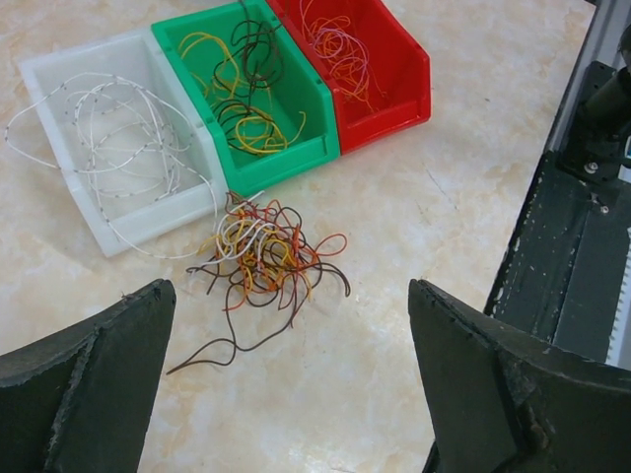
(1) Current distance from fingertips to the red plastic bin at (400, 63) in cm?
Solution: 38.8 centimetres
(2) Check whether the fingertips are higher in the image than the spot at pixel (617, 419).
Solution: yes
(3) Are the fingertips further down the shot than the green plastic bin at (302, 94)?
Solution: yes
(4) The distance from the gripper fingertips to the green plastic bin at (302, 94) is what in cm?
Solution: 31.3 centimetres
